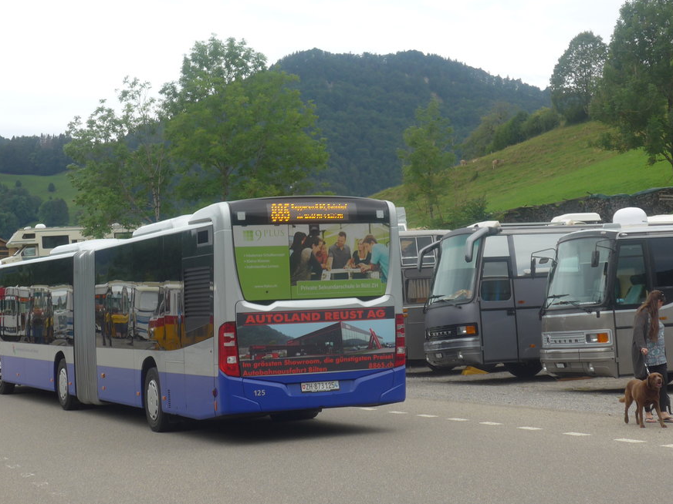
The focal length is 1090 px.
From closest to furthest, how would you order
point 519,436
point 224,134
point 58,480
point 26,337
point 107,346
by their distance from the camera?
point 58,480
point 519,436
point 107,346
point 26,337
point 224,134

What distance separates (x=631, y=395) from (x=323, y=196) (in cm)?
467

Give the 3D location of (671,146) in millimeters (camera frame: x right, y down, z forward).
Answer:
(19097, -6057, 61941)

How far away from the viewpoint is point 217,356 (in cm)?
1319

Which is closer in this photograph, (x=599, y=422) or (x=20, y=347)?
(x=599, y=422)

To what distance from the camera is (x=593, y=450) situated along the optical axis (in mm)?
11592

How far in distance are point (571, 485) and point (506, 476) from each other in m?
0.80

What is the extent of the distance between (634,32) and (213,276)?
5581cm

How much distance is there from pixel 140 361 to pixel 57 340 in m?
5.46

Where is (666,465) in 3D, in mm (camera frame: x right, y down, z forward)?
(3105, 2014, 10315)

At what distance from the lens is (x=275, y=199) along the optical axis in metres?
14.0

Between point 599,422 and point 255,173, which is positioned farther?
point 255,173

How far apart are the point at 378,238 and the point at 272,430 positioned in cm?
327

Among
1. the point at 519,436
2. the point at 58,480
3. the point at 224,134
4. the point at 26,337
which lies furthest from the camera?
the point at 224,134

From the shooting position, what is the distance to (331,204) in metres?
14.1

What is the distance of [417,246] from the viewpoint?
28416mm

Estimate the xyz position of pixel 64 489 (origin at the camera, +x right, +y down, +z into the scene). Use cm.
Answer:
(-254, 223, 1026)

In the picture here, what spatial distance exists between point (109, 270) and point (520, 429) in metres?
7.36

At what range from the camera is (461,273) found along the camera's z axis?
76.6 ft

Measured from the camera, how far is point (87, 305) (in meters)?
18.9

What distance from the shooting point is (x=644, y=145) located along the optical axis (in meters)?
62.7

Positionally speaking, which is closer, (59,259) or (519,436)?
(519,436)

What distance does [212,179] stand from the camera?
189 feet
